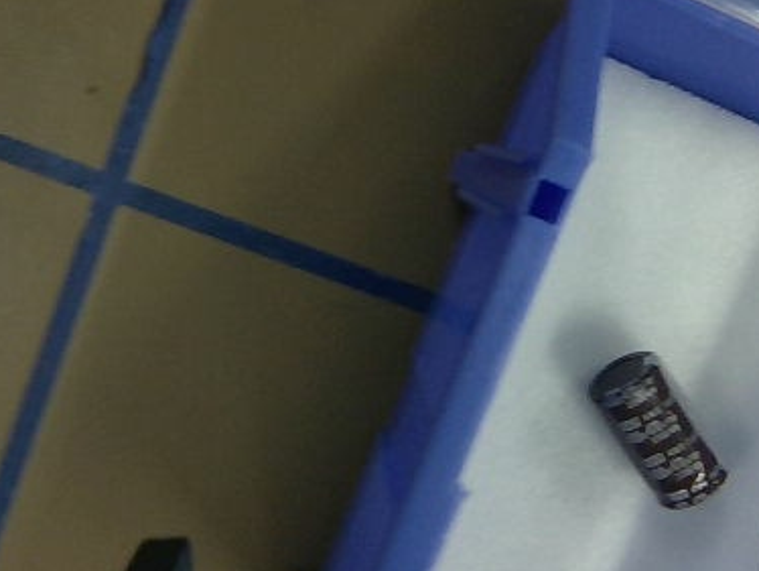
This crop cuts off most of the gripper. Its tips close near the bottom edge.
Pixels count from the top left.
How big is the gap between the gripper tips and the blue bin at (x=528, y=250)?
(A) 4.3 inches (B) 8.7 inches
A
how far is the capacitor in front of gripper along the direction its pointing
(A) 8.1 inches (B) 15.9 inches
A
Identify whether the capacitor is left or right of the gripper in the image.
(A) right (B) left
A
